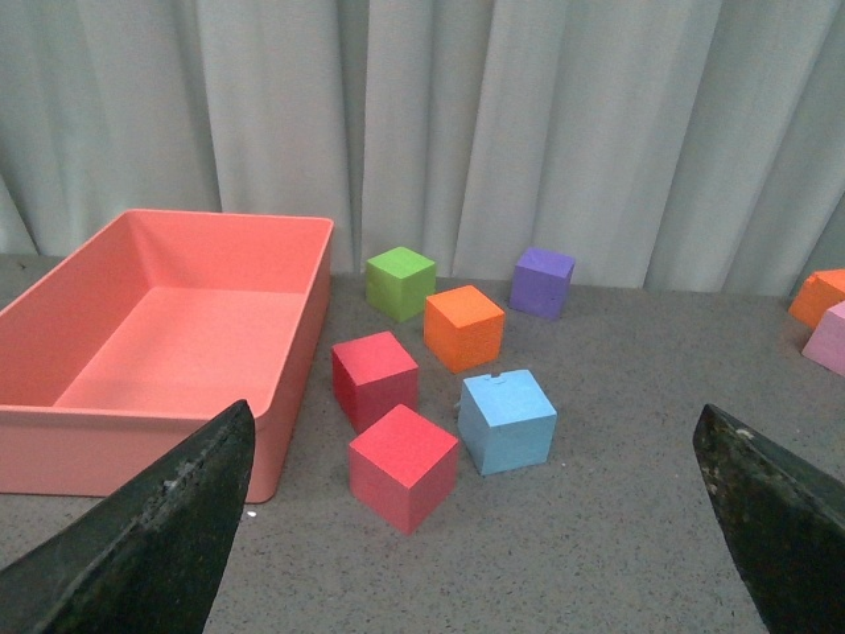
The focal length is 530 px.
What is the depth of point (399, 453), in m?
0.382
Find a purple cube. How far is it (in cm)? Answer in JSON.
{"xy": [544, 271], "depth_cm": 62.4}
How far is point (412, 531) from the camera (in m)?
0.393
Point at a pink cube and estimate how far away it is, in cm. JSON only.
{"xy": [403, 461], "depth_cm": 37.7}
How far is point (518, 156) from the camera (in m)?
0.630
